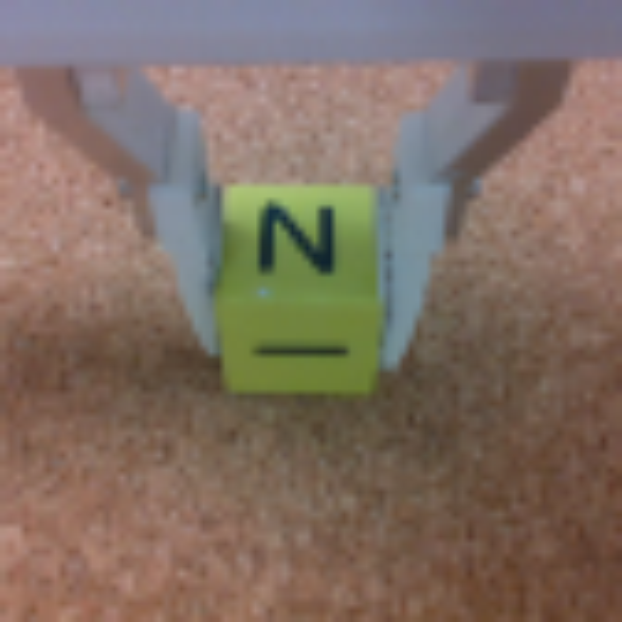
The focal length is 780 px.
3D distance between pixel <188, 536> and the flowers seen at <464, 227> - Not found
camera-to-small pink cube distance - Not visible
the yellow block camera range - 16.6 cm
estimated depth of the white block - Not in frame
